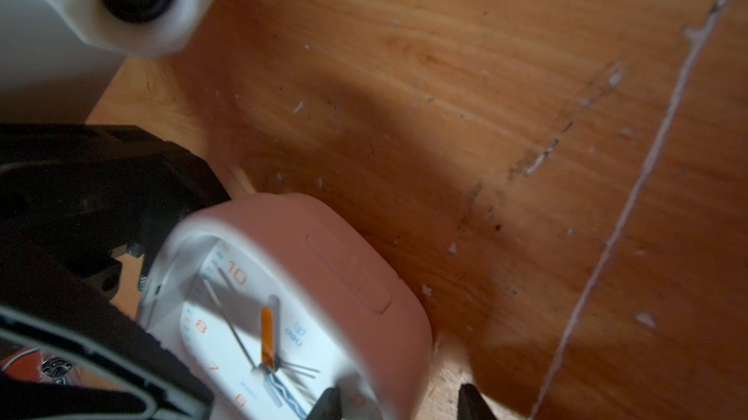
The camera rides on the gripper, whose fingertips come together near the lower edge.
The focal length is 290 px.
Quick one: fingertip distance to the clock at pixel 275,302 (mm)? Answer in JSON.
=> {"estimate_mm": 56}
